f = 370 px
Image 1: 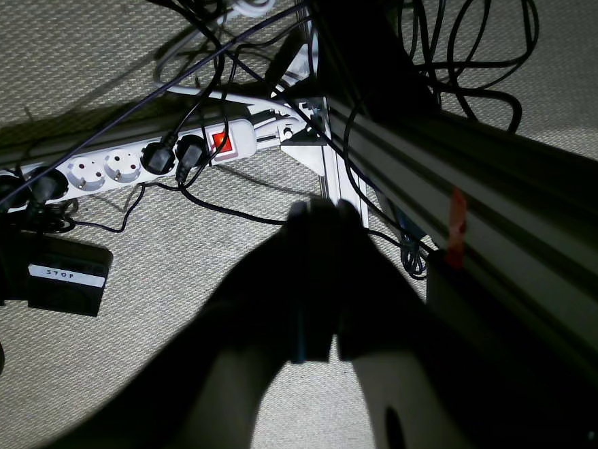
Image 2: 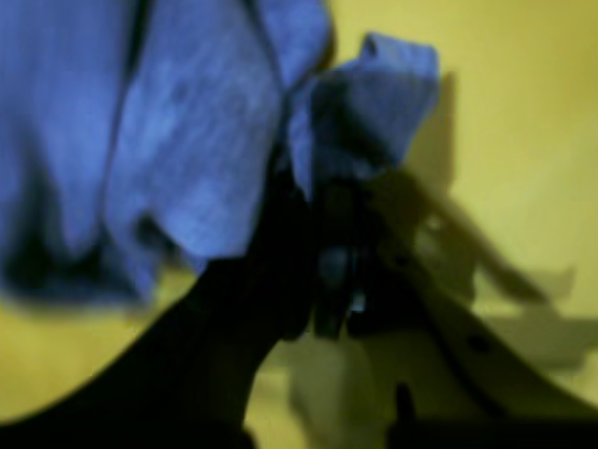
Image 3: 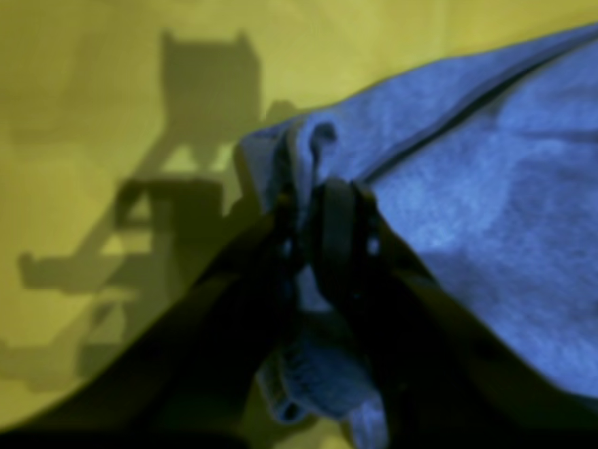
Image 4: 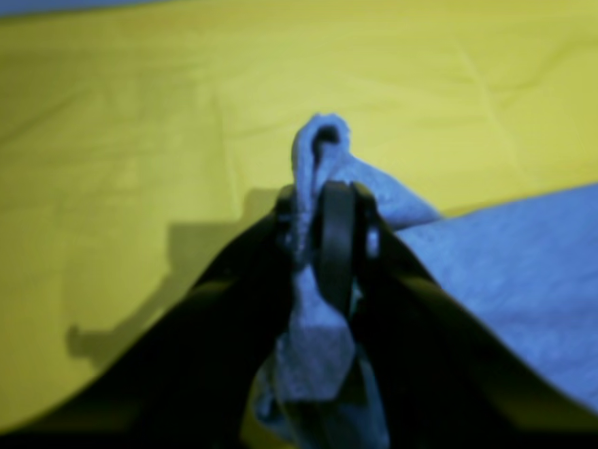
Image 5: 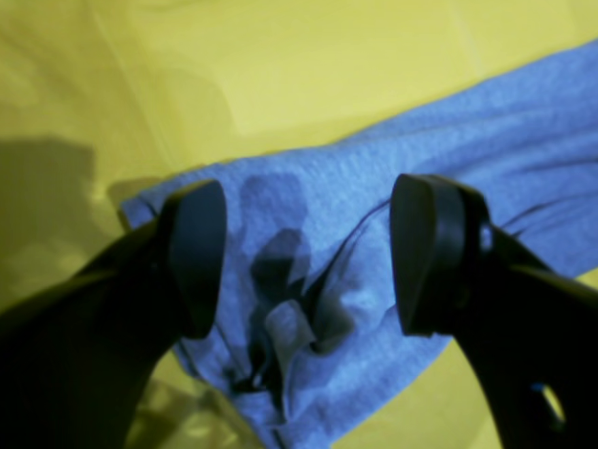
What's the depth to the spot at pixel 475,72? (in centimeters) 25.8 cm
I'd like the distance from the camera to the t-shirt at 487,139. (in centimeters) 24.1 cm
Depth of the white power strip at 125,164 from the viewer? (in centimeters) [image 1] 44.2 cm
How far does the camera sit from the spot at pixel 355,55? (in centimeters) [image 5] 22.8 cm
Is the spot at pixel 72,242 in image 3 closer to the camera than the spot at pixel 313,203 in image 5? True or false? True
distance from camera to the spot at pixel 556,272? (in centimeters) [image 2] 11.8 cm
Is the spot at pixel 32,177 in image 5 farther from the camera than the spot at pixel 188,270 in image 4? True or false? False
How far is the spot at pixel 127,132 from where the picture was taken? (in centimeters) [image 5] 18.7 cm
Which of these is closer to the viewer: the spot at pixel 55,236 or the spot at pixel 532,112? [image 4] The spot at pixel 55,236
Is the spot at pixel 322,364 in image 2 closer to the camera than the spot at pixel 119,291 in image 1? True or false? True
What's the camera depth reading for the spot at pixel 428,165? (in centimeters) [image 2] 11.2 cm
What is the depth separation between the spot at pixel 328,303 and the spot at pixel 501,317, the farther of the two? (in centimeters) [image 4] 11.0 cm
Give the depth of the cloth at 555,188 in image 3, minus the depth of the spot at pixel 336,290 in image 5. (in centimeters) -3.6 cm
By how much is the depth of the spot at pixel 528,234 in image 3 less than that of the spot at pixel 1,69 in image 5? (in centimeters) 2.4 cm
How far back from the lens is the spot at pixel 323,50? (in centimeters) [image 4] 30.7 cm
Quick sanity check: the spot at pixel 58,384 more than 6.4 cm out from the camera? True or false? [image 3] True
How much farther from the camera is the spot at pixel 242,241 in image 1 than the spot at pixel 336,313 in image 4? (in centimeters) 46.5 cm
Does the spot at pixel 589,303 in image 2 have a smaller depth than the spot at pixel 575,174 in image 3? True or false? True
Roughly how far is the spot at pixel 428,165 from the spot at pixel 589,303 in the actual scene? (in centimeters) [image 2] 7.5 cm
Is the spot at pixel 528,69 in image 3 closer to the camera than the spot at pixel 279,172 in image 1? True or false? True
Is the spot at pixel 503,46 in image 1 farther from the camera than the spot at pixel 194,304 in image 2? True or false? True
